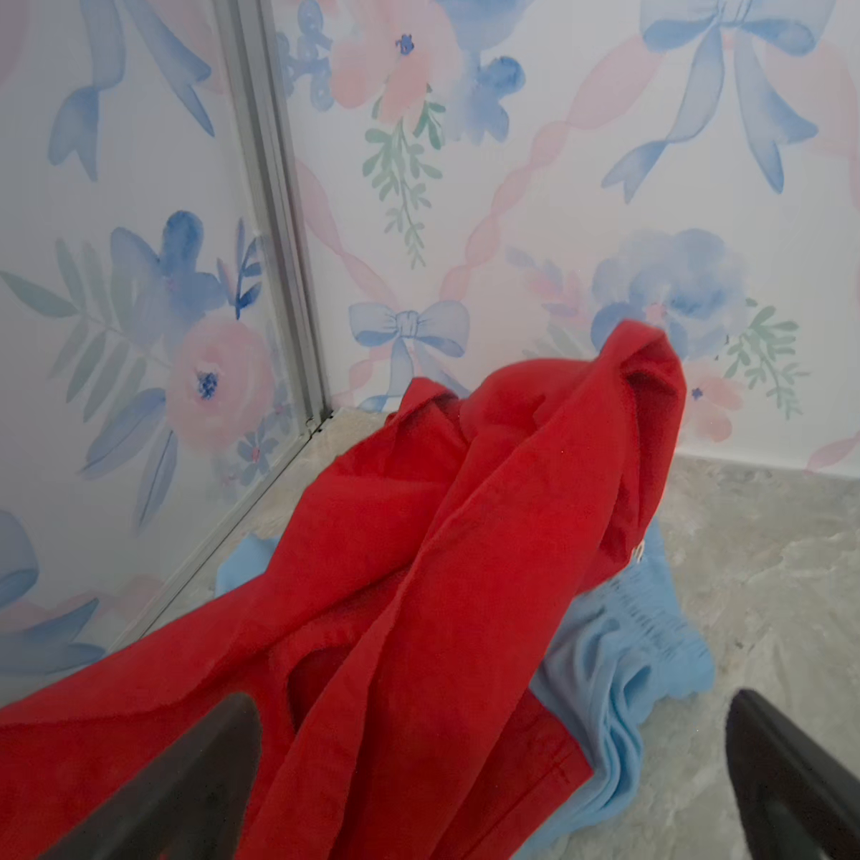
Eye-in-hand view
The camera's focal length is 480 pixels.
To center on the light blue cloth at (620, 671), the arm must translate right.
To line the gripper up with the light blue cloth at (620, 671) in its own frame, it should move 8 centimetres to the right and 15 centimetres down.
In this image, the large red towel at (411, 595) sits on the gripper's left.
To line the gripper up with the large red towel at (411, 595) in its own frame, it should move 4 centimetres to the left and 7 centimetres down.
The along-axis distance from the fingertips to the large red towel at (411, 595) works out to 11 centimetres.
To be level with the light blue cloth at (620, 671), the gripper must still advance 13 centimetres.
